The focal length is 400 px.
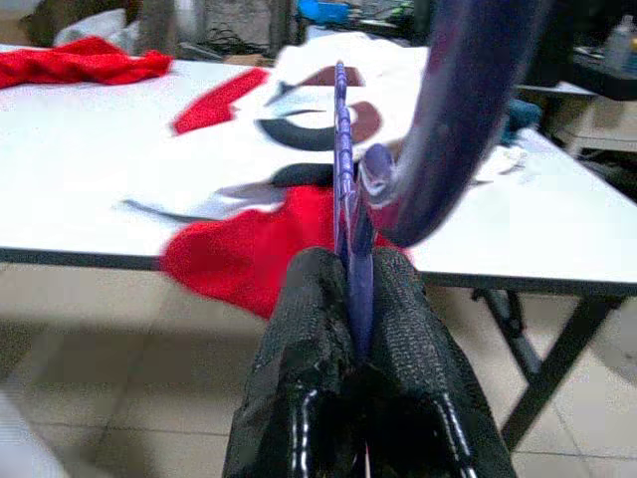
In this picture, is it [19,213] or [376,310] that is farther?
[19,213]

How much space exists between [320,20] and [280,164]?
1.28 m

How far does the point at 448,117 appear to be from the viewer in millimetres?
44

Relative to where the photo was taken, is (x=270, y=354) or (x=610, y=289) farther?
(x=610, y=289)

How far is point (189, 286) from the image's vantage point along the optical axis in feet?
0.83

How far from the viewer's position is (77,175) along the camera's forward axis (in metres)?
0.40

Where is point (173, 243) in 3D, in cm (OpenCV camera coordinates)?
(-8.8, 0.5, 25.0)

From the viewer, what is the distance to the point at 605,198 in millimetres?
454

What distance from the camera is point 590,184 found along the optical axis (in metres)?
0.48

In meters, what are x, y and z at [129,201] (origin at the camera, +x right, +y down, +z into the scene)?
(-0.169, -0.030, 0.367)

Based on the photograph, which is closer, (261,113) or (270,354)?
(270,354)

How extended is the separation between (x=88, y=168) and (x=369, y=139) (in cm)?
29.4

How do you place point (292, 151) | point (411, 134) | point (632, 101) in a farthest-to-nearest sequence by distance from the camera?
point (632, 101) > point (292, 151) > point (411, 134)

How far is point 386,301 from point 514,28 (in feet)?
0.14

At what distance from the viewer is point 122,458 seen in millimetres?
836

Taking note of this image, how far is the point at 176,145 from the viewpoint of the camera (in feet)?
1.17

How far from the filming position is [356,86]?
13.76 inches

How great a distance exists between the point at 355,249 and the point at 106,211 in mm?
342

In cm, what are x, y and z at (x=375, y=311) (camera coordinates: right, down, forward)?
(1.0, 1.3, 6.8)

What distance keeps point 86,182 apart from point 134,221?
9.2cm

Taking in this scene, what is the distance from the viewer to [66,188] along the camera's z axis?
0.38 m

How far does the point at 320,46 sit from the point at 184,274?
0.26 meters

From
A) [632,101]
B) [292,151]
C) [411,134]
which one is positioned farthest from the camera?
[632,101]
